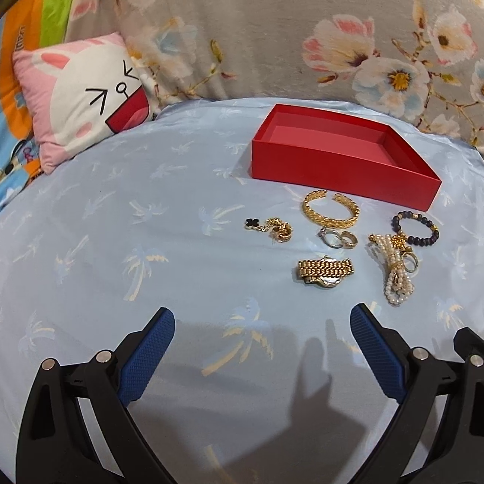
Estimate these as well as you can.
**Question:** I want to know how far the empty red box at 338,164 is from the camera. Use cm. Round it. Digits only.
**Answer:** 23

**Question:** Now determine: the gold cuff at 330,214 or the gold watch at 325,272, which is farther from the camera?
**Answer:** gold cuff

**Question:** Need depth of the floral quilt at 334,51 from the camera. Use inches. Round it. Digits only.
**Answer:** 15

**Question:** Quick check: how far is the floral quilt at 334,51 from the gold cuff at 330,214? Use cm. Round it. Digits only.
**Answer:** 48

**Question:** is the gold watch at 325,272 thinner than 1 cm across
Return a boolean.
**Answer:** False

